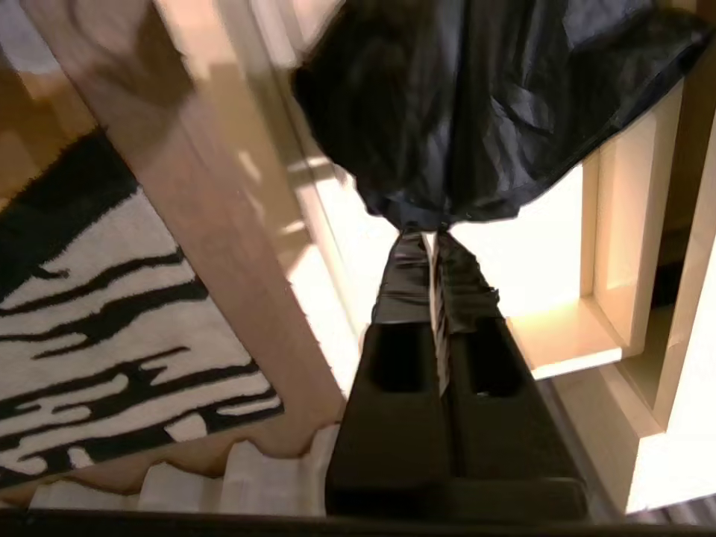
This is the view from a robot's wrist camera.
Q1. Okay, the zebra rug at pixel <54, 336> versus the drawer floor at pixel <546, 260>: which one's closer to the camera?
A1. the drawer floor

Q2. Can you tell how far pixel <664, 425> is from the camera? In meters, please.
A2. 0.329 m

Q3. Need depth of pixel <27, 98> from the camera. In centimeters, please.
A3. 55.9 cm

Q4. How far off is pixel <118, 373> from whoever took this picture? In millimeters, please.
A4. 823 mm

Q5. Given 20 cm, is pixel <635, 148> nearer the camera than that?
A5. no

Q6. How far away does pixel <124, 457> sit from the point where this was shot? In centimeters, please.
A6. 96.3 cm

